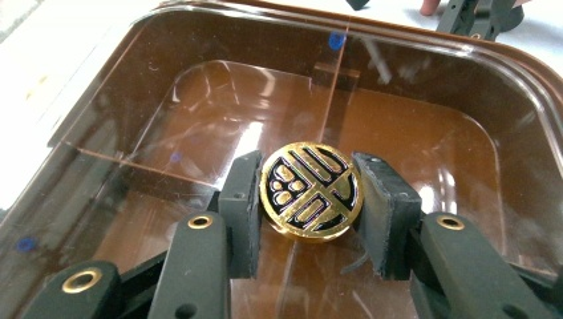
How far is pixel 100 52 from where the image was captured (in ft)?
0.852

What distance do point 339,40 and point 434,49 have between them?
2.32 inches

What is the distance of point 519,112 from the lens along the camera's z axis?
6.82 inches

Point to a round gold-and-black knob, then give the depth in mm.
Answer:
(310, 198), 90 mm

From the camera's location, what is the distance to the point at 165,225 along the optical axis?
180 mm

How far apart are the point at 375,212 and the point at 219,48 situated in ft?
0.623

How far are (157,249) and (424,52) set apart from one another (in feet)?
0.672

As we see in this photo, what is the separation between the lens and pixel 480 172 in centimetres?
19.2

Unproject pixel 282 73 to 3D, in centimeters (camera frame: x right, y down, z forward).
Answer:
(0.0, -6.9, 23.1)

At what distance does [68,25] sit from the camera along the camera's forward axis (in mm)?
278

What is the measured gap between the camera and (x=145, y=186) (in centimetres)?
17.3

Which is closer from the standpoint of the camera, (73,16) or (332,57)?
(332,57)

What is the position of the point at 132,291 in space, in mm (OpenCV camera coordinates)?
(-33, 29, 64)

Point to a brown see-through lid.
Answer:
(165, 120)

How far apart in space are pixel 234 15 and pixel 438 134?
0.165 meters

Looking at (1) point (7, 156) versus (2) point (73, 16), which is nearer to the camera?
(1) point (7, 156)

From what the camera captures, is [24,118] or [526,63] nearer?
[526,63]

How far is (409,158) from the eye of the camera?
198 millimetres

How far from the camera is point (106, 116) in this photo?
0.177 metres
